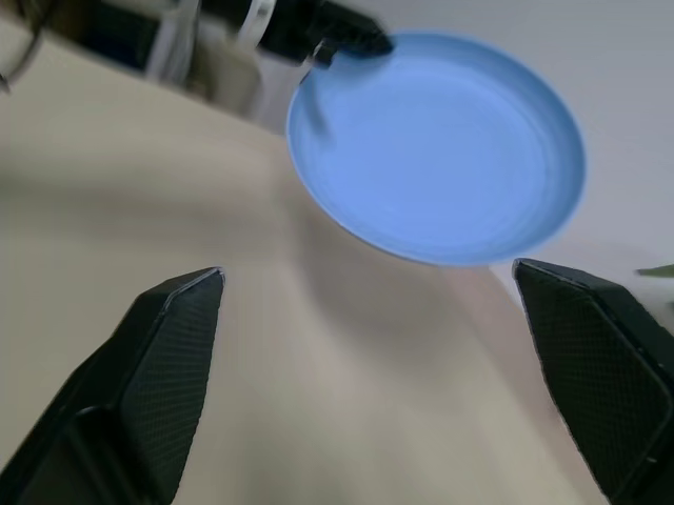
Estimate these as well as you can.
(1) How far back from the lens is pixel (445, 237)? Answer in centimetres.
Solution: Approx. 26.4 centimetres.
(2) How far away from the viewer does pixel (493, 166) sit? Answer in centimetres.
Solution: Approx. 28.3 centimetres.
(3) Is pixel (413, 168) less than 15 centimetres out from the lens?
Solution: No.
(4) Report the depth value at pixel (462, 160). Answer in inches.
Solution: Approx. 11.3 inches.
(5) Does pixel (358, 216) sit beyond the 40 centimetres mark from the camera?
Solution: No.
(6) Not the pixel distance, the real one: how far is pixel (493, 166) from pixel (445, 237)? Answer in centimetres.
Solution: Approx. 6.5 centimetres.
